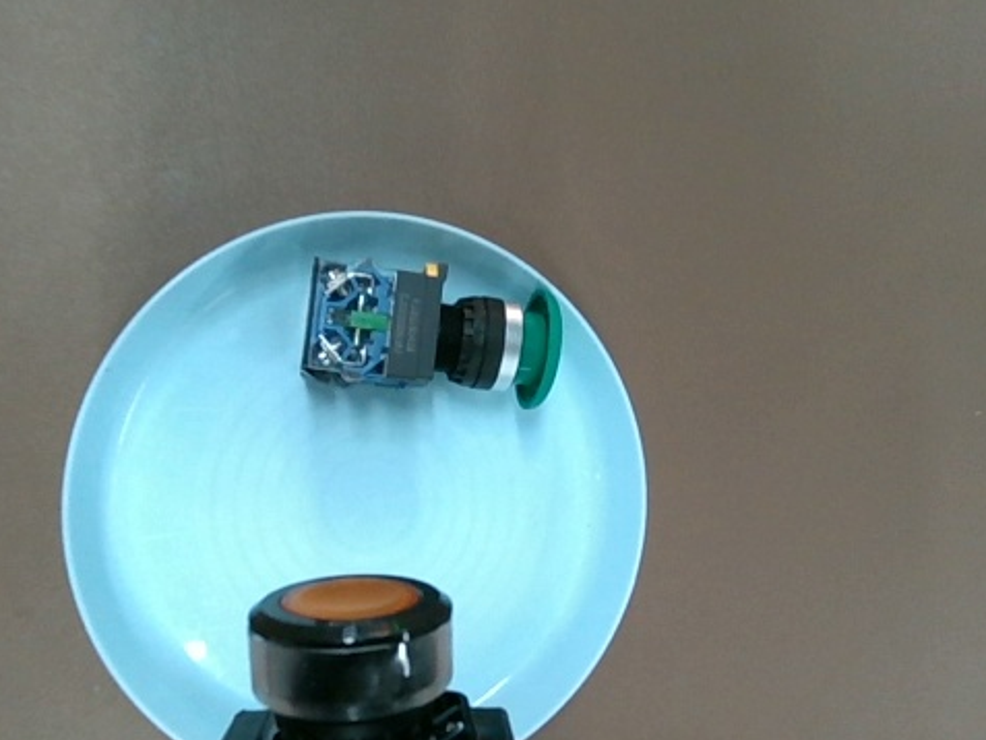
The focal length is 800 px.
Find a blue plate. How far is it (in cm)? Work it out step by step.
Location: (230, 478)
Edges: (64, 497), (641, 463)
Size in the image = √((641 − 64)² + (497 − 463)²) = 578 px
True size ≈ 18.1 cm
Distance = focal length × true size / size in the image = 800 × 18.1 / 578 = 25.1 cm
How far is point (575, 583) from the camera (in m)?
0.28
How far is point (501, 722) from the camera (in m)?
0.15
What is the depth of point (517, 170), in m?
0.27
